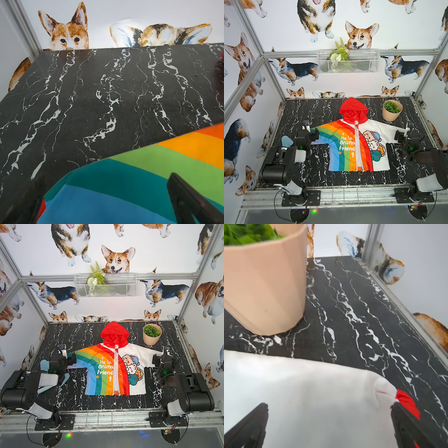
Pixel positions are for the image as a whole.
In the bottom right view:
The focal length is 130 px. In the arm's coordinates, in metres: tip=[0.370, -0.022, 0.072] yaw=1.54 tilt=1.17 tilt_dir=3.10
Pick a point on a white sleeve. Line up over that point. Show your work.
White sleeve: pixel (272, 383)
Where the gripper would land: (329, 421)
Gap right in the image ≈ -0.070 m
Gap up in the image ≈ 0.036 m
Image right, in the arm's axes = (cos(yaw), sin(yaw)) = (cos(1.54), sin(1.54)) = (0.031, 1.000)
Image up, in the arm's axes = (-sin(yaw), cos(yaw)) = (-1.000, 0.031)
Move = gap right × image right + gap up × image up = -0.070 × (0.031, 1.000) + 0.036 × (-1.000, 0.031) = (-0.038, -0.069) m
New position = tip + move = (0.370, -0.022) + (-0.038, -0.069) = (0.332, -0.091) m
Length of the move = √((-0.038)² + (-0.069)²) = 0.079 m
Lined up already (within 0.02 m)? 0.079 ≥ 0.02, so no
